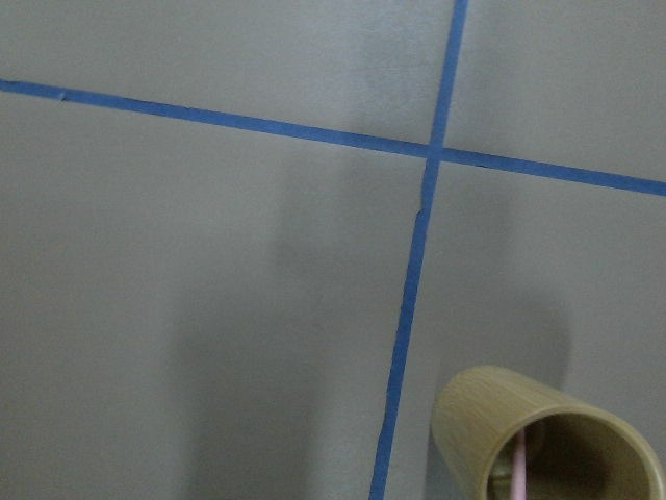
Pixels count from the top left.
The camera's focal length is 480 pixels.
I'd like the distance from the camera to the surface at (572, 89).
A. 0.240 metres
B. 0.351 metres
=> B. 0.351 metres
Estimate how far from the lens the surface at (458, 214) is.
A. 0.182 metres
B. 0.347 metres
=> B. 0.347 metres
How far is the surface at (21, 418) to the surface at (199, 399)?
A. 0.132 metres
B. 0.086 metres
=> A. 0.132 metres
